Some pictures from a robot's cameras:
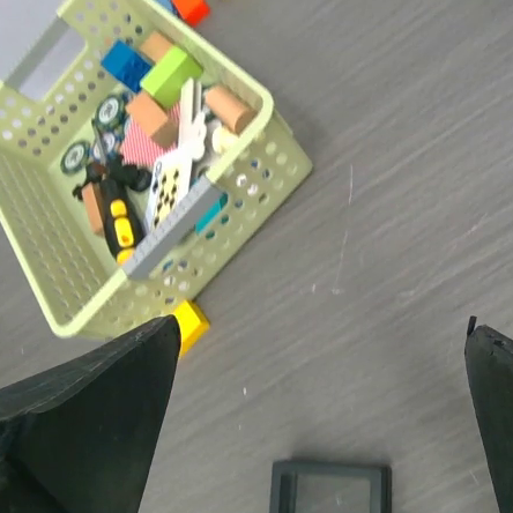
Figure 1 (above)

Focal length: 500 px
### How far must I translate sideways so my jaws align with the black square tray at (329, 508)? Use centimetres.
right 0.3 cm

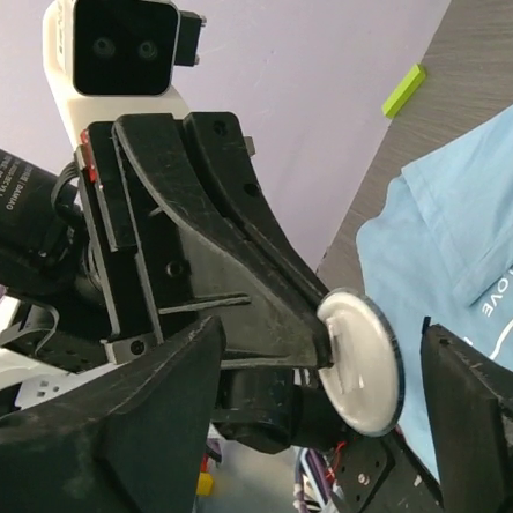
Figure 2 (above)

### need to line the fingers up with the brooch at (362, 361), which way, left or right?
right

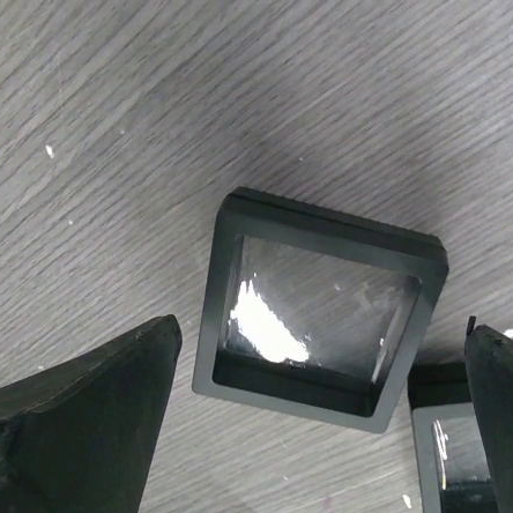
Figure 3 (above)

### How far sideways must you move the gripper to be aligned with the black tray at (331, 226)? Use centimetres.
right 0.4 cm

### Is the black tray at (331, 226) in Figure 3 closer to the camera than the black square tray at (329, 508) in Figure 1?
yes

